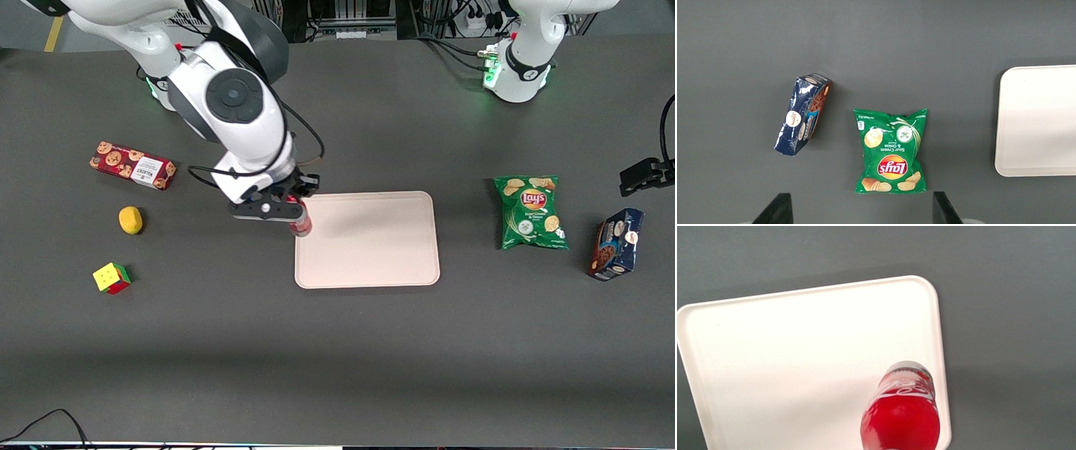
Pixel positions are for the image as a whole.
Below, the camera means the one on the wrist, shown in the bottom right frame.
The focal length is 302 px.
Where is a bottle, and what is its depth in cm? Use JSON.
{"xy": [901, 419], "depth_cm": 17.8}
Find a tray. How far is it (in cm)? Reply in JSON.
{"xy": [773, 373], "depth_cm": 45.1}
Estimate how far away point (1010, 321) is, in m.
0.43
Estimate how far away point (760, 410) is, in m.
0.46
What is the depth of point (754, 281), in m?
0.42
